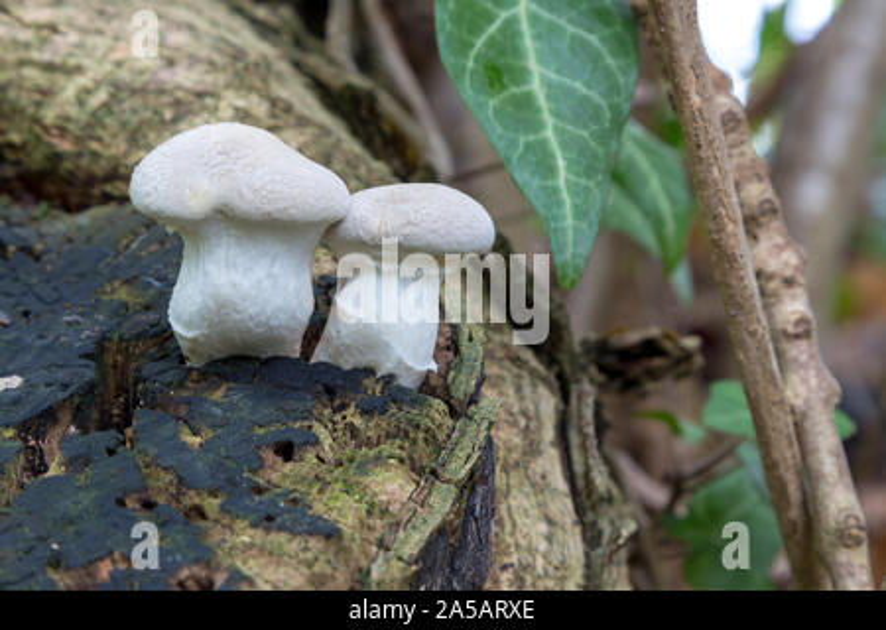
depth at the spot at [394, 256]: 180 mm
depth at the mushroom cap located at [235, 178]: 169 mm
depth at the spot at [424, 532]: 161 mm
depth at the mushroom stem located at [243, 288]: 178 mm
